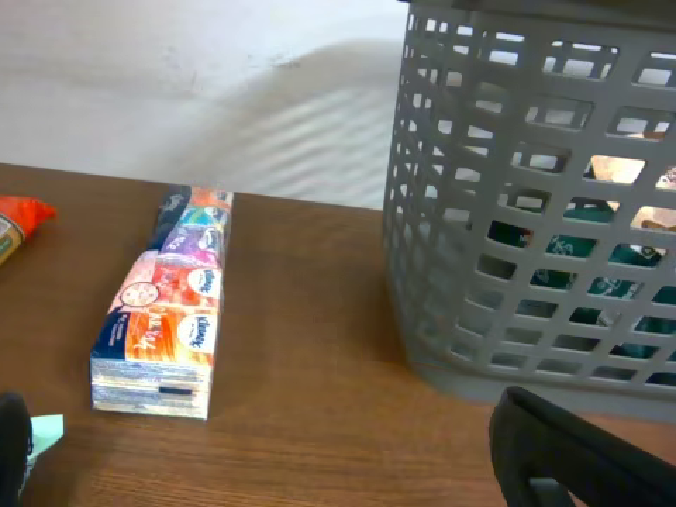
**How far left/right must the TCP travel to sit in line with the green packet seen at (47,423)? (Unit: cm)**
11.8 cm to the left

**In the wrist cam, what up/down offset separates the end effector's pointing axis from the green packet seen at (47,423)? (Unit: cm)**
11.4 cm down

**By how much should the gripper move forward to bring its tips level with the green packet seen at (47,423)? (Unit: cm)**
10.6 cm

